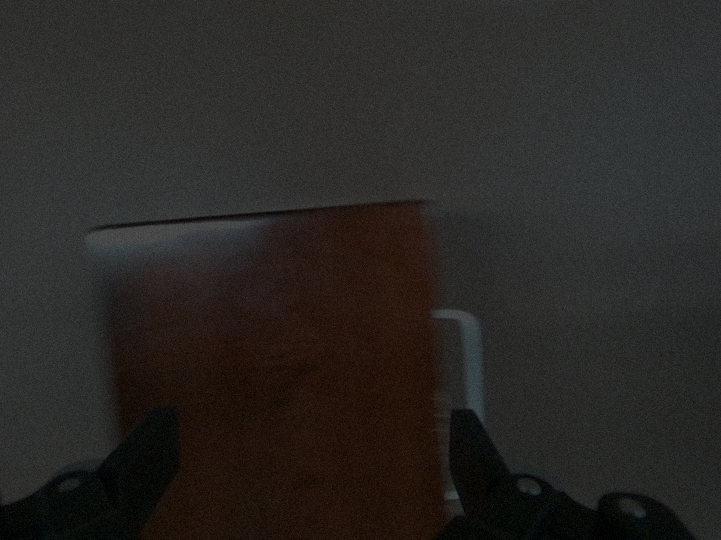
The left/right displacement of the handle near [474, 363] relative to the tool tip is 16 cm to the right.
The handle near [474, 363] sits 54 cm from the camera.
